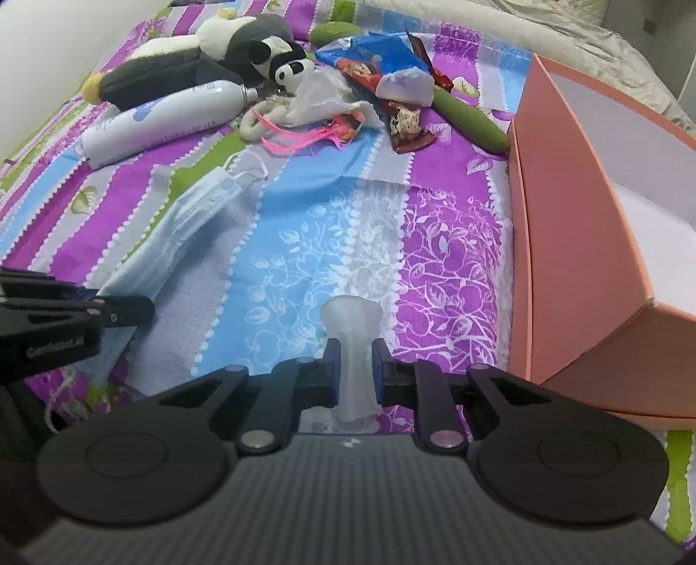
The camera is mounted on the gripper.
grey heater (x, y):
not in this picture
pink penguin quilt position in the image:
not in this picture
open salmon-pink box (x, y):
(578, 243)
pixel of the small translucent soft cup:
(353, 343)
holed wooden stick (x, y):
not in this picture
